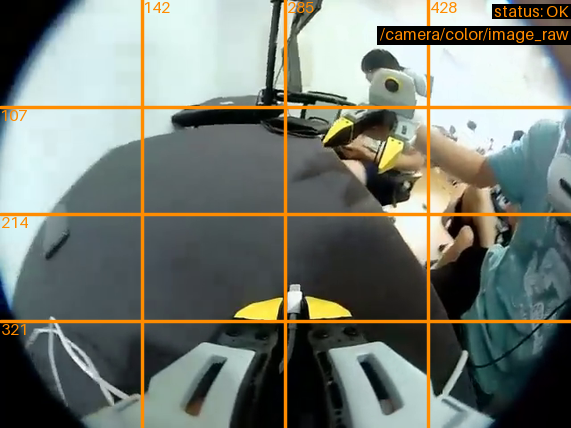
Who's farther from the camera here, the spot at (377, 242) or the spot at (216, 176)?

The spot at (216, 176)

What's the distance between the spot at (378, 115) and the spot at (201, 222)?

28.1 cm

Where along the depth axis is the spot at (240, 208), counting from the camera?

20.4 cm

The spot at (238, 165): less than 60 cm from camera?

Yes

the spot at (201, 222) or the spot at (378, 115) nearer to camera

The spot at (201, 222)

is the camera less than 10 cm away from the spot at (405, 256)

No

